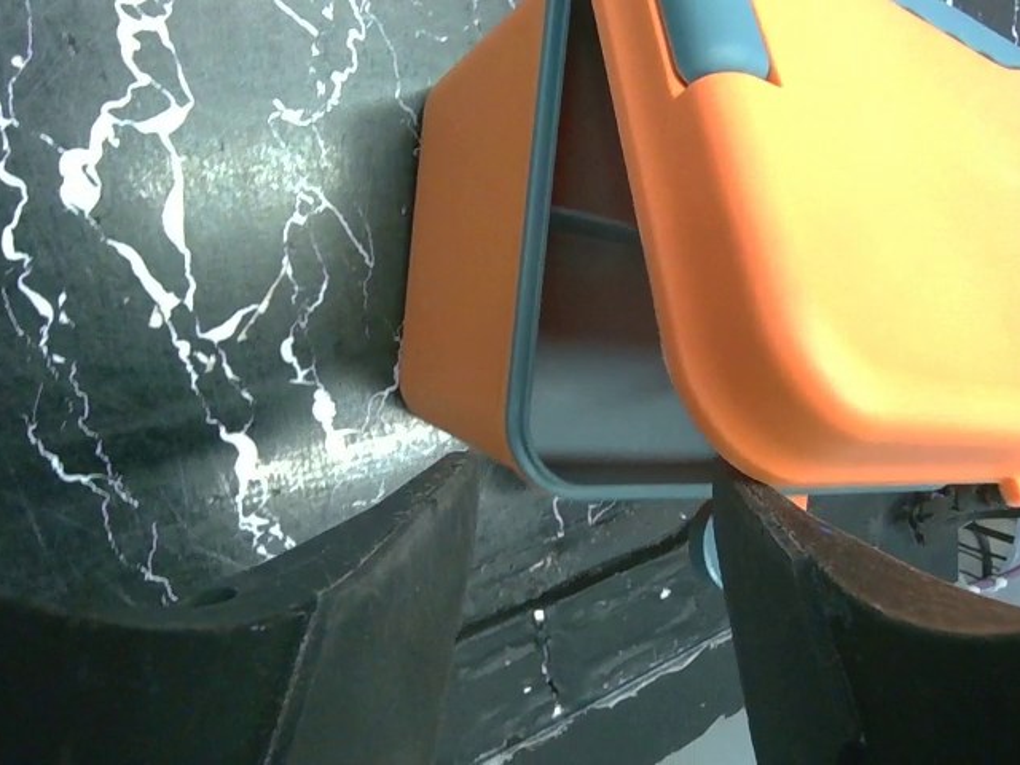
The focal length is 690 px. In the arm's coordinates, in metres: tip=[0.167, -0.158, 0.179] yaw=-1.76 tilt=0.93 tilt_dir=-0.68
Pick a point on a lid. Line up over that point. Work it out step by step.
Lid: at (896, 239)
Spot straight below the gripper: (504, 441)
Gap right in the image ≈ 0.045 m
Gap up in the image ≈ 0.048 m
Image right, in the arm's axes = (cos(yaw), sin(yaw)) = (cos(-1.76), sin(-1.76)) = (-0.188, -0.982)
Image up, in the arm's axes = (-sin(yaw), cos(yaw)) = (0.982, -0.188)
Move = gap right × image right + gap up × image up = 0.045 × (-0.188, -0.982) + 0.048 × (0.982, -0.188) = (0.039, -0.053) m
New position = tip + move = (0.167, -0.158) + (0.039, -0.053) = (0.206, -0.211) m
Length of the move = √(0.039² + (-0.053)²) = 0.066 m
Lined up before moving (within 0.02 m)? 0.066 ≥ 0.02, so no
